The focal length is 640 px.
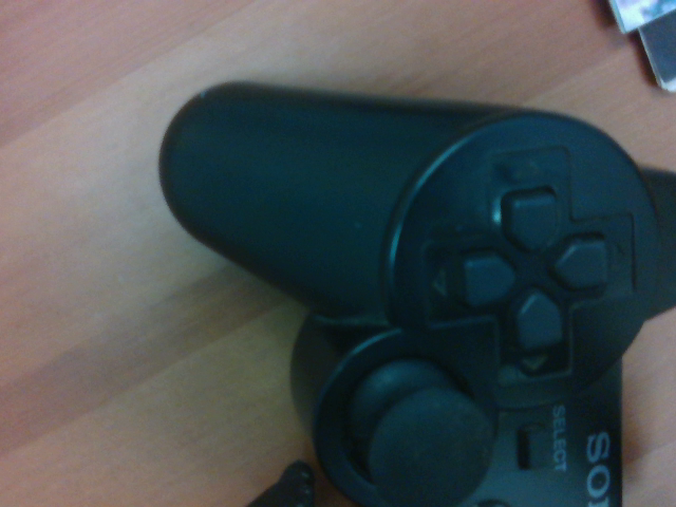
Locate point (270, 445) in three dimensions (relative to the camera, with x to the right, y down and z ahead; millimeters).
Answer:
(-17, 48, 156)

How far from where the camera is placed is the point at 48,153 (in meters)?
0.139

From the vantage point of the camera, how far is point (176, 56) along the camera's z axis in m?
0.136

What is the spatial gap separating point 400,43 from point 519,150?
0.063m

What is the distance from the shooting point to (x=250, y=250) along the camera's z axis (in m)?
0.111

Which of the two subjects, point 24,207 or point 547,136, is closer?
point 547,136

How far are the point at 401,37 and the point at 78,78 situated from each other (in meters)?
0.069

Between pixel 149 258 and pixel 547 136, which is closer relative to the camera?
pixel 547 136

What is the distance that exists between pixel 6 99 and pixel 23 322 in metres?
0.049

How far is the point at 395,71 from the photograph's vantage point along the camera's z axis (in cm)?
14.1

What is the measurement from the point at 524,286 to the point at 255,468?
94 millimetres

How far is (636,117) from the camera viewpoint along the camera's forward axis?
148 mm

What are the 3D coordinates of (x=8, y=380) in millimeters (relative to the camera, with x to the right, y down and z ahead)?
(-75, 30, 147)

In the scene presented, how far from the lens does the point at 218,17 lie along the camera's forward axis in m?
0.135

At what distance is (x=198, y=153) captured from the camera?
4.70 inches

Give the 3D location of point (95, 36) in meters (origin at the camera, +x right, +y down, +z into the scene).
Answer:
(-0.051, -0.044, 0.134)

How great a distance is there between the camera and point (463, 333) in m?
0.091

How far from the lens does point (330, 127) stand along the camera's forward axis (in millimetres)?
100

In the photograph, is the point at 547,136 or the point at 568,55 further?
the point at 568,55

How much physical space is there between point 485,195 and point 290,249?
32 mm
